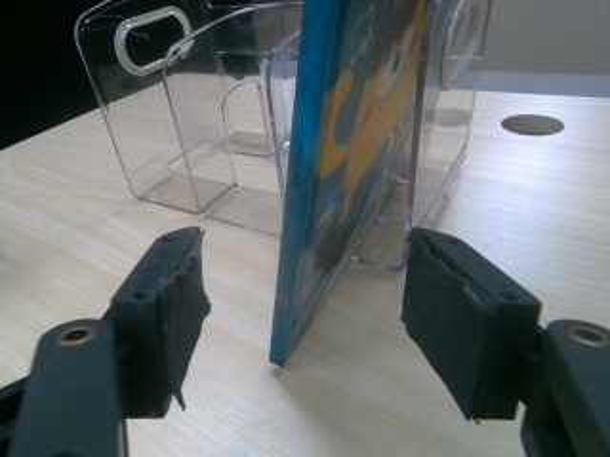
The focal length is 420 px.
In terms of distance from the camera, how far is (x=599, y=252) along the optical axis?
26.0cm

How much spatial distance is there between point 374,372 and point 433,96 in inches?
5.34

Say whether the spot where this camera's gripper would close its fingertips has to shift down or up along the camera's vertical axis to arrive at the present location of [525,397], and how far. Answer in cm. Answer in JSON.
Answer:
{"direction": "down", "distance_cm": 2.3}

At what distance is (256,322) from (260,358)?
2.5 centimetres

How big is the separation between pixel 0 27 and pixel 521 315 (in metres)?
1.318

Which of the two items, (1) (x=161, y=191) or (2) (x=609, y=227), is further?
(1) (x=161, y=191)

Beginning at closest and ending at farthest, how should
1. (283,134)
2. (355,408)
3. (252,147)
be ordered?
(355,408) → (283,134) → (252,147)

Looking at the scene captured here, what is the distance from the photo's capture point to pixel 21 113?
3.485 feet

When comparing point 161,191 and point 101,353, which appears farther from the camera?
point 161,191

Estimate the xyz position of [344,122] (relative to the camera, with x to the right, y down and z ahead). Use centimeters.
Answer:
(1.3, -3.6, 14.2)

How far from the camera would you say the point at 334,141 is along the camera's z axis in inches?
5.54

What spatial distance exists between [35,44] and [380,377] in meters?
1.291

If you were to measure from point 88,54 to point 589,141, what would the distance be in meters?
0.405

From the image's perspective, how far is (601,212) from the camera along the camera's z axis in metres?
0.290

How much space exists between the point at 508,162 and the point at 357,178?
21.7 centimetres

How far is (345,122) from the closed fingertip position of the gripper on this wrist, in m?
0.056

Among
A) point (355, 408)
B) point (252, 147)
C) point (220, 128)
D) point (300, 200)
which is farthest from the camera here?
point (252, 147)

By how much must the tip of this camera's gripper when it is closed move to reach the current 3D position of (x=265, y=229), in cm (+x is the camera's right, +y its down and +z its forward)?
(-2.7, -0.6, 18.7)

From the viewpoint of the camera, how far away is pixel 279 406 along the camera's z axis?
0.190 meters

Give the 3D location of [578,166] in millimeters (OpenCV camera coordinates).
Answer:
(209, -48, 337)

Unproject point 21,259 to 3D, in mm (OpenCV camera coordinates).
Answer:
(-217, 24, 297)

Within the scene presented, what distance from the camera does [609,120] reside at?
0.397m

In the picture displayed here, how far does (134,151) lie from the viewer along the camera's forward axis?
13.29 inches

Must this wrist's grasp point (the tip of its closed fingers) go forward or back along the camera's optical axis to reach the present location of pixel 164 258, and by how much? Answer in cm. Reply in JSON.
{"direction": "back", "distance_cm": 2.8}

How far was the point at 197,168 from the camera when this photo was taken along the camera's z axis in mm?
301

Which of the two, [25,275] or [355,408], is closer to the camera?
[355,408]

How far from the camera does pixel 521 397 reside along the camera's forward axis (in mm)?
77
